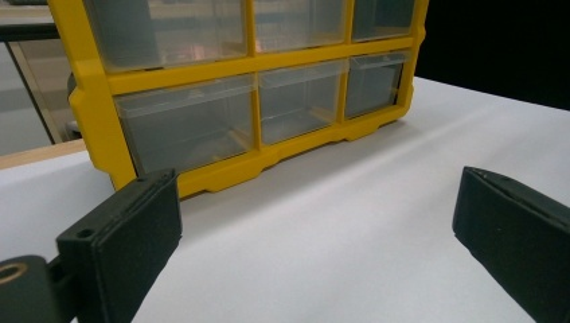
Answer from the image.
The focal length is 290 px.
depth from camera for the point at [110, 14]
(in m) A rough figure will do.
Approximately 0.19 m.

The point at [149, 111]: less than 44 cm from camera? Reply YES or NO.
YES

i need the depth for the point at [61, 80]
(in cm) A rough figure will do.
112 cm.

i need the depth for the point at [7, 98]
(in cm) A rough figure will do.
105 cm.

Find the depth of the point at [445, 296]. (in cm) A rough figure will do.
I'd estimate 19 cm.

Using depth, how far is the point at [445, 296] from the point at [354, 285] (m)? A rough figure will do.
Estimated: 0.06 m.

